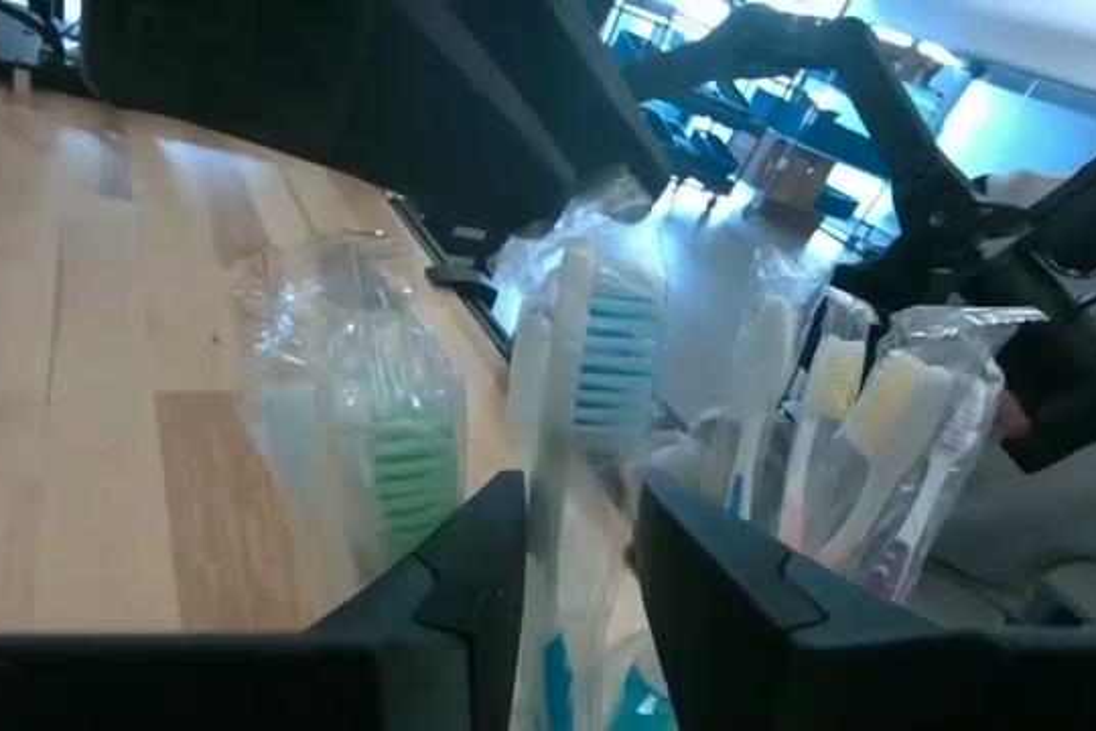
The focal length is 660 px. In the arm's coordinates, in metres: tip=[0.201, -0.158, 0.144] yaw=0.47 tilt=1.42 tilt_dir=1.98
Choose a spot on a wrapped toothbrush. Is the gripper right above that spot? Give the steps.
Wrapped toothbrush: at (573, 386)
Where the gripper would land: (586, 486)
Error right in the image ≈ -0.010 m
Error up in the image ≈ 0.001 m
Image right, in the arm's axes = (cos(yaw), sin(yaw)) = (cos(0.47), sin(0.47)) = (0.892, 0.453)
Image up, in the arm's axes = (-sin(yaw), cos(yaw)) = (-0.453, 0.892)
Move = error right · image right + error up · image up = -0.010 · (0.892, 0.453) + 0.001 · (-0.453, 0.892) = (-0.009, -0.004) m
Goal = tip + move = (0.201, -0.158) + (-0.009, -0.004) = (0.192, -0.162) m
Length of the move = √((-0.009)² + (-0.004)²) = 0.010 m
Lined up (within 0.02 m)? 0.010 < 0.02, so yes
